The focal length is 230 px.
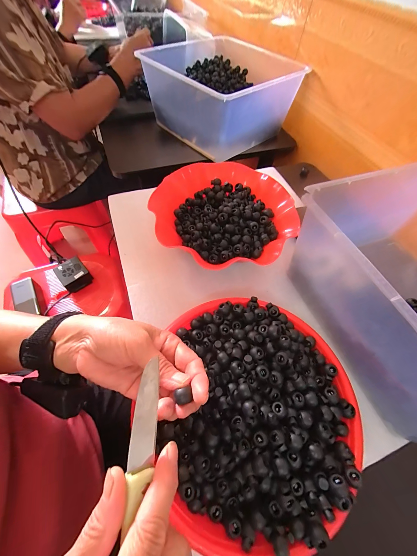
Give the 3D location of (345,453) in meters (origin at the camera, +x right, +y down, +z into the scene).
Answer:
(0.135, 0.173, 0.223)

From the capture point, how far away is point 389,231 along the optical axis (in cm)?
40.7

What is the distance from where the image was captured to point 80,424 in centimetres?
33.1

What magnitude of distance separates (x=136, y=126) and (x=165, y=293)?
573 mm

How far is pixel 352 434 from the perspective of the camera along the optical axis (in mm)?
239

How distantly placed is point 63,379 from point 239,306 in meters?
0.213

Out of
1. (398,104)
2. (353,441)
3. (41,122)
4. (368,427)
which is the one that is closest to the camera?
(353,441)

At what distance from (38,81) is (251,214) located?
54.0 centimetres

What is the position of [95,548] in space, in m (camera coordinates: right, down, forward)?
(-0.064, 0.153, 0.128)

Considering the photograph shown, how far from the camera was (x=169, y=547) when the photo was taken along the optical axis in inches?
5.36

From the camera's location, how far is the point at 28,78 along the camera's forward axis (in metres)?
0.469

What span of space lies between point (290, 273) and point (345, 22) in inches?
20.32

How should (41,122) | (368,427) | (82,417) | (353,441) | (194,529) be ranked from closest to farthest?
(194,529), (353,441), (368,427), (82,417), (41,122)

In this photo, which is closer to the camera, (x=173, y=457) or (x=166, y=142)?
(x=173, y=457)

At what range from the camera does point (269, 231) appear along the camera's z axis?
36.0 cm

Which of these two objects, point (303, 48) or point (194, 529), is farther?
point (303, 48)

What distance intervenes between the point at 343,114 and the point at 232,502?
70.0 centimetres

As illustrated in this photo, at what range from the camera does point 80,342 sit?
21.4 centimetres

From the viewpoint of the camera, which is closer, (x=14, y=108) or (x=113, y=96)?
(x=14, y=108)

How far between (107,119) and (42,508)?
78.0cm

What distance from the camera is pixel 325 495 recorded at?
0.207m

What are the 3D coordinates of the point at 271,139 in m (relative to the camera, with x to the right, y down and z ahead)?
(0.183, -0.401, 0.654)

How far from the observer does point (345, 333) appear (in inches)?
10.94
